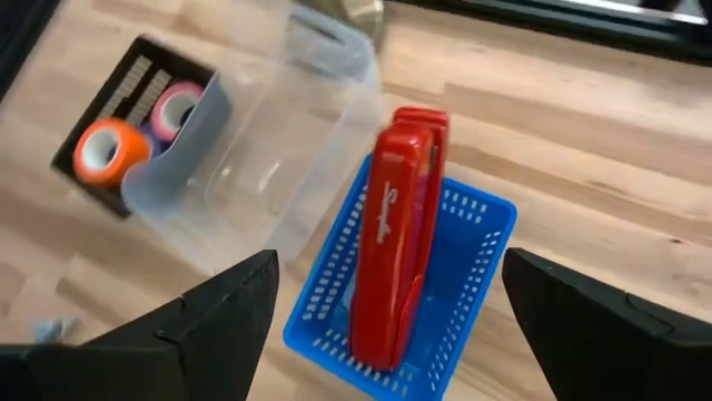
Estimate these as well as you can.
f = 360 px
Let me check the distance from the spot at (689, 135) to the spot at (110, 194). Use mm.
Around 495 mm.
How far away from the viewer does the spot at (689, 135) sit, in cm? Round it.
28 cm, roughly.
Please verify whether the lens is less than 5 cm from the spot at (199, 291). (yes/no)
No.
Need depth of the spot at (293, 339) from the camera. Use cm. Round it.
About 25 cm from the camera.
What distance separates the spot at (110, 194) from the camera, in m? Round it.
It's about 0.33 m away.
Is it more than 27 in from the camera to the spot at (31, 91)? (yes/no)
No.
